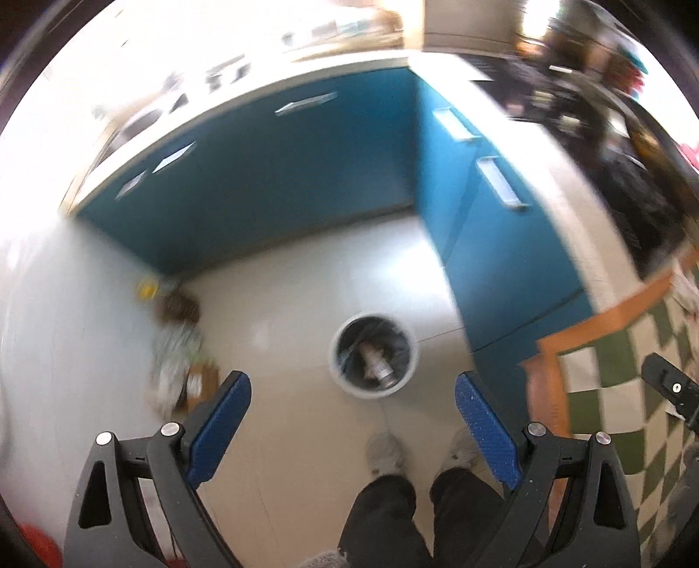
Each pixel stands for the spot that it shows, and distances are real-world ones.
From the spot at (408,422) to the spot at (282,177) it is 98 cm.
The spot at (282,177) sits 82 cm from the camera.
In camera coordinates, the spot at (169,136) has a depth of 52 cm.
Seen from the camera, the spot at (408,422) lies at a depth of 89 cm.
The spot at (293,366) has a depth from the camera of 102 cm.
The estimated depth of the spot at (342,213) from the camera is 109 cm.
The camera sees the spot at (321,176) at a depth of 86 cm.
